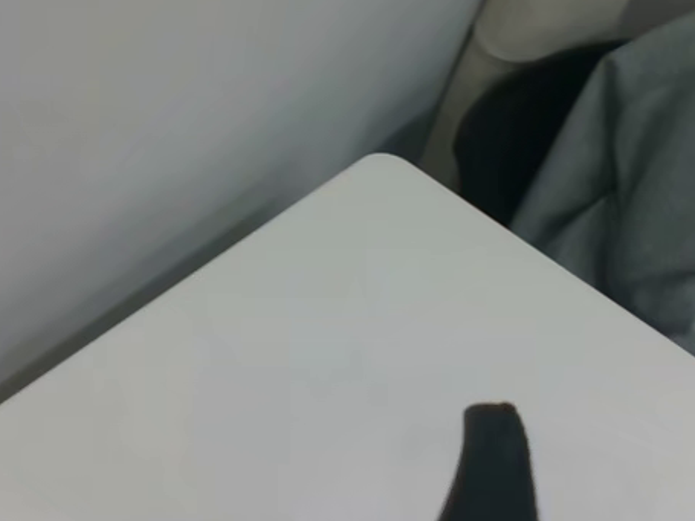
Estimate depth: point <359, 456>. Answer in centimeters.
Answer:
Estimated at 57.4 cm.
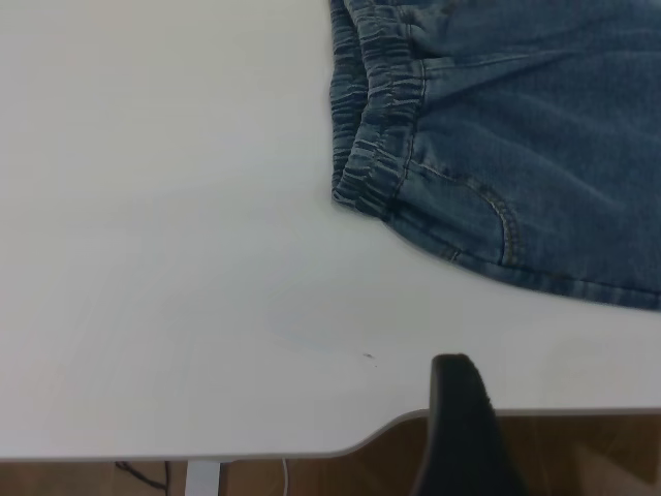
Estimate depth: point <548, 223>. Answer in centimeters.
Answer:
Estimated at 44.1 cm.
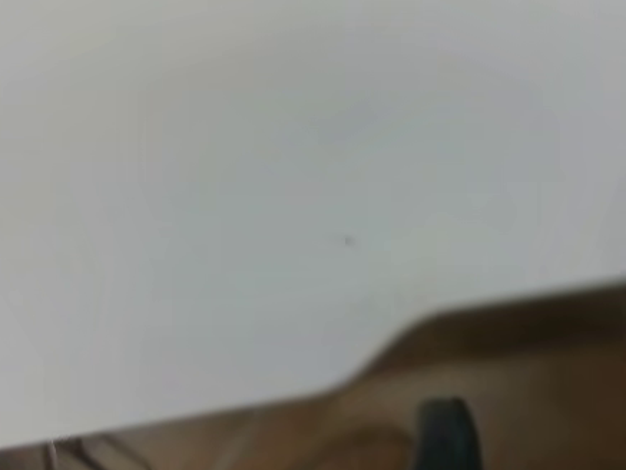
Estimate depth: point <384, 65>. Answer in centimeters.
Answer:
Estimated at 37.8 cm.
